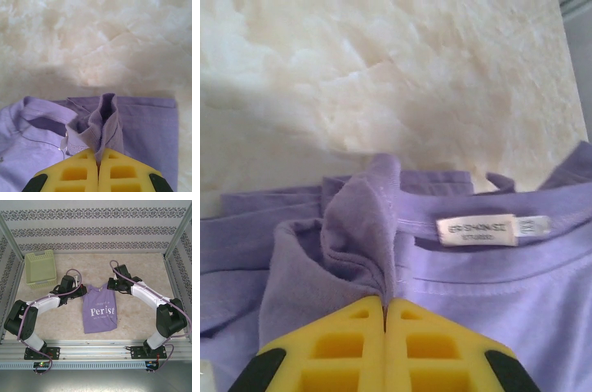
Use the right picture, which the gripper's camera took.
Input: To pick up the neck label at column 476, row 229, how wide is it across? (in metres)
Output: 0.016 m
Input: Compute the depth of the neck label at column 476, row 229 in camera coordinates. (in metres)
Output: 0.171 m
Input: What's the span of the neck label at column 476, row 229 along its longest direction? (in metres)
Output: 0.057 m
